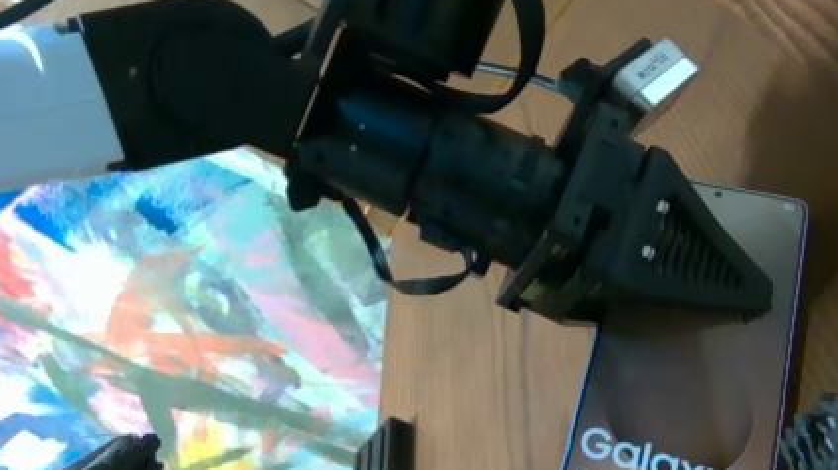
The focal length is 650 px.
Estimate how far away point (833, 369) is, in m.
0.240
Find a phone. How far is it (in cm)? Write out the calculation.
Pixel: (672, 469)
Edge pixels: (591, 359), (795, 396)
Size in pixels = sqrt((795 - 591)^2 + (396 - 359)^2) = 207 px
Real size: about 7.7 cm
Distance = focal length * real size / size in pixels = 650 * 7.7 / 207 = 24.2 cm
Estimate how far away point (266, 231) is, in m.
0.885
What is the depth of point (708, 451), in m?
0.242
